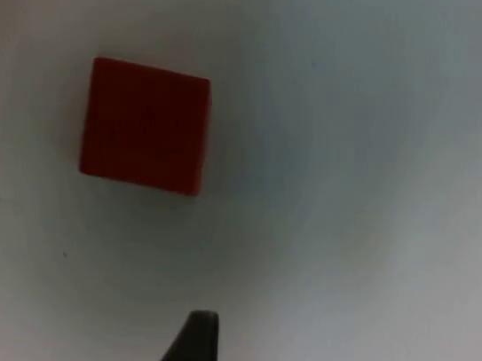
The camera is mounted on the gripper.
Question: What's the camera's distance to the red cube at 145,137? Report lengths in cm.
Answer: ~22.4 cm.

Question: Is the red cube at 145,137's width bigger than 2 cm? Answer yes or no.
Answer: Yes.

